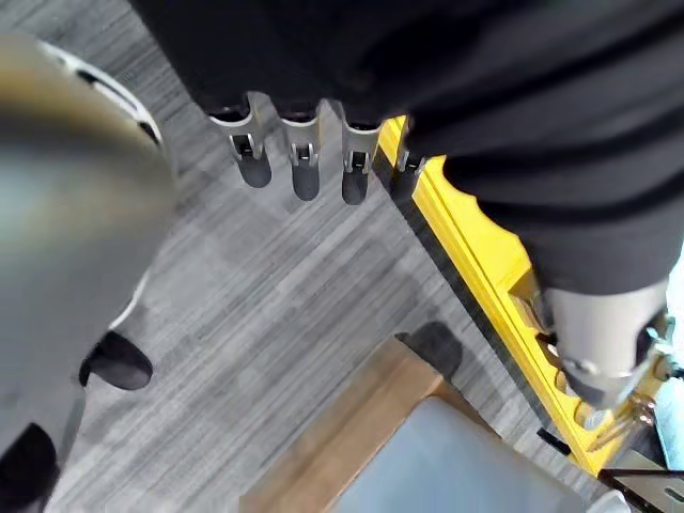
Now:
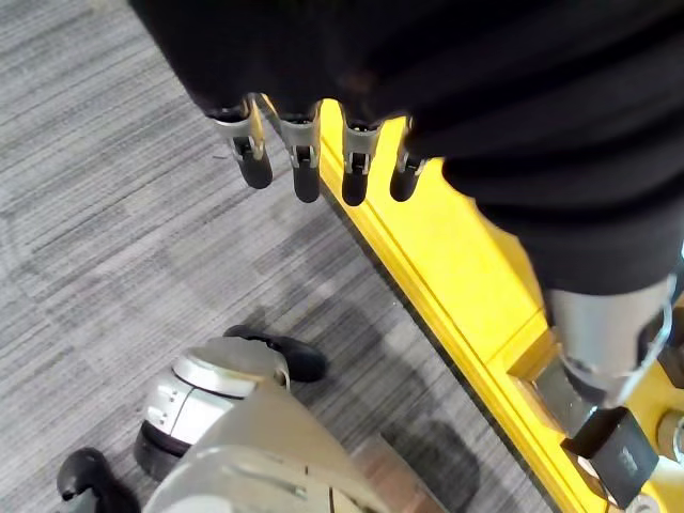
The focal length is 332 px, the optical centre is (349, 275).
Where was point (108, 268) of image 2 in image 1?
hidden
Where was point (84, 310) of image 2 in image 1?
hidden
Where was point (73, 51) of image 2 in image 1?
out of view
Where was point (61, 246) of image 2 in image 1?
hidden
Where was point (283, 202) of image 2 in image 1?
hidden
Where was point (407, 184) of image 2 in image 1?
on the gripper
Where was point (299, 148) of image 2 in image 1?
on the gripper
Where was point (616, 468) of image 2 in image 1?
hidden
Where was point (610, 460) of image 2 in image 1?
hidden
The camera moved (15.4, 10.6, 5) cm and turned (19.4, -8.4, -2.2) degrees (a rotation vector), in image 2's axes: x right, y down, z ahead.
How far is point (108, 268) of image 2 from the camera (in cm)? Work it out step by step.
Match in image 1: hidden, so can't triangulate
Depth by eye ≈ 59.4 cm
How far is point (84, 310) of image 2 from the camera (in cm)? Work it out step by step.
Match in image 1: hidden, so can't triangulate
Depth by eye ≈ 57.9 cm
